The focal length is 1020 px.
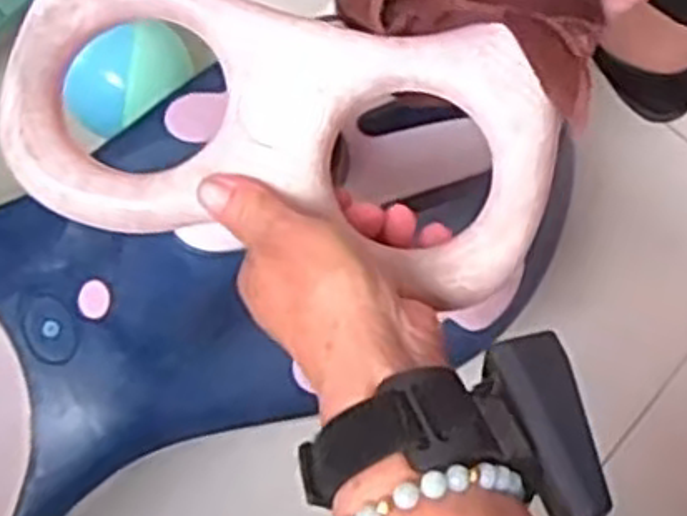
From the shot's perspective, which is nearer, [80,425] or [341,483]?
[341,483]

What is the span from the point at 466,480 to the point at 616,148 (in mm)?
552

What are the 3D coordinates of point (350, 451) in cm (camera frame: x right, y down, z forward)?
(0.3, 6.2, 33.2)

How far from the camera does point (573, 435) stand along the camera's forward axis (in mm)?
356

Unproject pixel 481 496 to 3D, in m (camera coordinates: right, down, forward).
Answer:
(0.044, 0.075, 0.320)

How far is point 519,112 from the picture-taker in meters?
0.420

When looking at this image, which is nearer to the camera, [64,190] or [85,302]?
[64,190]

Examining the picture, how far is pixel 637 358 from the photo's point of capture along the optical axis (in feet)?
2.636

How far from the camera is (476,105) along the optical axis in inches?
16.77

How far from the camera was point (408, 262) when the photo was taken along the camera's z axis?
1.361 feet

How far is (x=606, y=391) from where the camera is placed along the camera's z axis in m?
0.801

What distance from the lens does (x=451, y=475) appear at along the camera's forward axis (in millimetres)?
319

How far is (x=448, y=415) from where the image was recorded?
1.079ft

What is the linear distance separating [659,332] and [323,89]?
48.0cm

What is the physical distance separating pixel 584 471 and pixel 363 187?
8.77 inches

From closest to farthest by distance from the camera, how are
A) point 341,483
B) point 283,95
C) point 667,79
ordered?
point 341,483
point 283,95
point 667,79

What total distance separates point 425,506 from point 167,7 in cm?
24.1

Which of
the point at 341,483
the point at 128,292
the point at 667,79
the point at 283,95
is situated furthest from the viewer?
the point at 667,79

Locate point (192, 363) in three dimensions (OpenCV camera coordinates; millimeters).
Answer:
(-86, 60, 594)

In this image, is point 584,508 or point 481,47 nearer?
point 584,508

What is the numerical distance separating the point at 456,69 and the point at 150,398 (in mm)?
280

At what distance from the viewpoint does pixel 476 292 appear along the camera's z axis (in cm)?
41.1

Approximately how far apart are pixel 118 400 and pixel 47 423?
4.8cm
